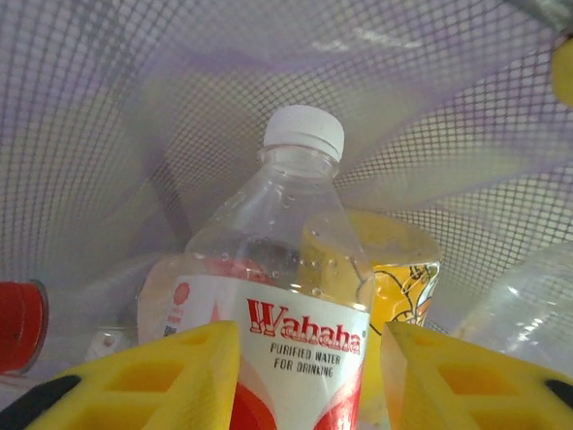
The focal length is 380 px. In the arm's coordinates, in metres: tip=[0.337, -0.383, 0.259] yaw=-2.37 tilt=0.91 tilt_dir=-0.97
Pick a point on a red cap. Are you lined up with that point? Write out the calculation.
Red cap: at (15, 322)
Going straight down, the gripper lands at: (300, 319)
Gap right in the picture: about -0.088 m
Gap up in the picture: about -0.001 m
Picture right, in the arm's axes = (cos(yaw), sin(yaw)) = (cos(-2.37), sin(-2.37)) = (-0.717, -0.697)
Picture up, in the arm's axes = (-sin(yaw), cos(yaw)) = (0.697, -0.717)
Move = gap right * picture right + gap up * picture up = -0.088 * (-0.717, -0.697) + (-0.001) * (0.697, -0.717) = (0.062, 0.062) m
Goal = tip + move = (0.337, -0.383) + (0.062, 0.062) = (0.399, -0.321) m
Length of the move = sqrt(0.062^2 + 0.062^2) = 0.088 m
Lined up (within 0.02 m)? 0.088 >= 0.02, so no
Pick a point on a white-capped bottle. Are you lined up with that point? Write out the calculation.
White-capped bottle: at (303, 246)
Going straight down, the gripper lands at: (300, 319)
Gap right in the picture: about 0.002 m
Gap up in the picture: about 0.023 m
Picture right, in the arm's axes = (cos(yaw), sin(yaw)) = (cos(-2.37), sin(-2.37)) = (-0.717, -0.697)
Picture up, in the arm's axes = (-sin(yaw), cos(yaw)) = (0.697, -0.717)
Move = gap right * picture right + gap up * picture up = 0.002 * (-0.717, -0.697) + 0.023 * (0.697, -0.717) = (0.015, -0.018) m
Goal = tip + move = (0.337, -0.383) + (0.015, -0.018) = (0.352, -0.401) m
Length of the move = sqrt(0.015^2 + (-0.018)^2) = 0.023 m
Lined up (within 0.02 m)? 0.023 >= 0.02, so no
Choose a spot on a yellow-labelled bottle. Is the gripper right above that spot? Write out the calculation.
Yellow-labelled bottle: at (407, 274)
Going straight down, the gripper lands at: (300, 319)
Gap right in the picture: about 0.054 m
Gap up in the picture: about 0.023 m
Picture right, in the arm's axes = (cos(yaw), sin(yaw)) = (cos(-2.37), sin(-2.37)) = (-0.717, -0.697)
Picture up, in the arm's axes = (-sin(yaw), cos(yaw)) = (0.697, -0.717)
Move = gap right * picture right + gap up * picture up = 0.054 * (-0.717, -0.697) + 0.023 * (0.697, -0.717) = (-0.023, -0.054) m
Goal = tip + move = (0.337, -0.383) + (-0.023, -0.054) = (0.314, -0.437) m
Length of the move = sqrt((-0.023)^2 + (-0.054)^2) = 0.059 m
Lined up (within 0.02 m)? 0.059 >= 0.02, so no
